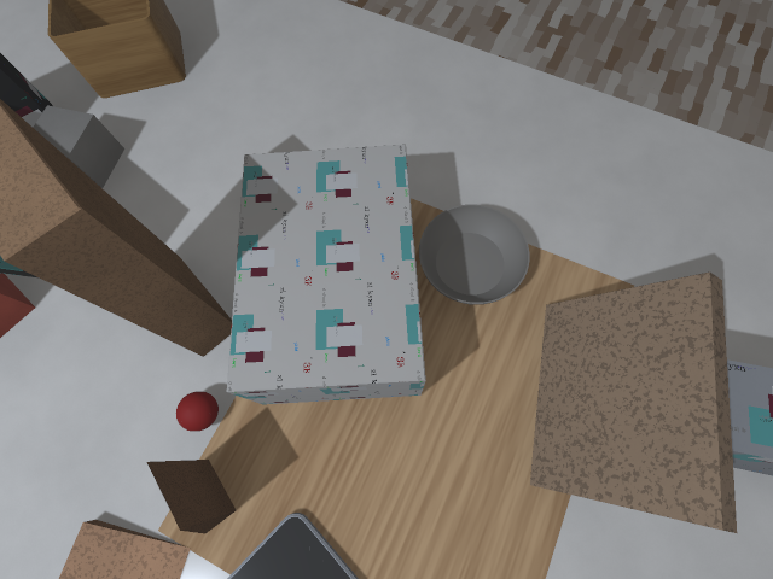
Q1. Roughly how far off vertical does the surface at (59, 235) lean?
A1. 0°.

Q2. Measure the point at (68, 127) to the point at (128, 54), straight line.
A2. 9.3 cm.

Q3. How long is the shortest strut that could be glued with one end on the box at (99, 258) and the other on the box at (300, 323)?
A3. 2.3 cm.

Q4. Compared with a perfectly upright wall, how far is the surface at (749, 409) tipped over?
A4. 90°.

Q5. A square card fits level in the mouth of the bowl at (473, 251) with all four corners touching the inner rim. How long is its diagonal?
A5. 8.3 cm.

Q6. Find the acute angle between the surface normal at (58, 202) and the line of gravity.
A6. 0°.

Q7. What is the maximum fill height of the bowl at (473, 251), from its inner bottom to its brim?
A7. 2.1 cm.

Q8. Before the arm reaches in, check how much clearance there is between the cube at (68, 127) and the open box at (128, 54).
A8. 5.2 cm.

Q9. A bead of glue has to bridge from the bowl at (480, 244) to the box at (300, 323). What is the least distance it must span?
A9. 0.6 cm.

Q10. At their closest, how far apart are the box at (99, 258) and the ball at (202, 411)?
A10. 2.9 cm.

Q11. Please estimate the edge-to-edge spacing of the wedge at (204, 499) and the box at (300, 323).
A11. 5.3 cm.

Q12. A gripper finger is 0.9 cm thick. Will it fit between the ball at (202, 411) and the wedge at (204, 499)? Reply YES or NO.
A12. YES.

